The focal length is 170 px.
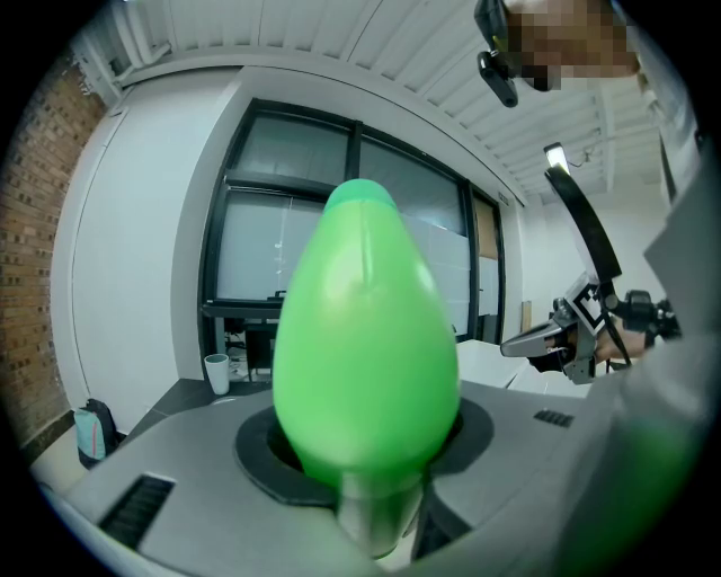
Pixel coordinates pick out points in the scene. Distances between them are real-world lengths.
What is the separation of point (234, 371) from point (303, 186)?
61.50 inches

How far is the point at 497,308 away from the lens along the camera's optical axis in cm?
224.1

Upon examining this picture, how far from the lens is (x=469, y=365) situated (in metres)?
1.17

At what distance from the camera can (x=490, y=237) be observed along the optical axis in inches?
85.02

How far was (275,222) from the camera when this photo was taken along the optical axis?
1.02m

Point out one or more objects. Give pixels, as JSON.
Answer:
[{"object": "green cleaner bottle", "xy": [366, 339]}]

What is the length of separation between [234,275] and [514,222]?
3.50 meters

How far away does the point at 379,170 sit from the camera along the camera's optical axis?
1400 mm

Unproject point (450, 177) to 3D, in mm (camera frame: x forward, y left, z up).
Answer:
(1831, -1118, 1393)

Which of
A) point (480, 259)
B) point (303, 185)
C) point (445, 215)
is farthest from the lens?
point (480, 259)

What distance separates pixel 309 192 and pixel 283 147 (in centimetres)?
52.5

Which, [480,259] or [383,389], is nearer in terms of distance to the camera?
[383,389]

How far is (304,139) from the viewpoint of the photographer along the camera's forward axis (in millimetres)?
1113

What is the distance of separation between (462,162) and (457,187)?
36.7 centimetres

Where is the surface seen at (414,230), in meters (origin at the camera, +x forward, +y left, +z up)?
(1.518, -0.479, 0.520)

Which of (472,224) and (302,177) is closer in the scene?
(302,177)

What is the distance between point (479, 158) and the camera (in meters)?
1.49

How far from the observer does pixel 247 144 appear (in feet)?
3.04
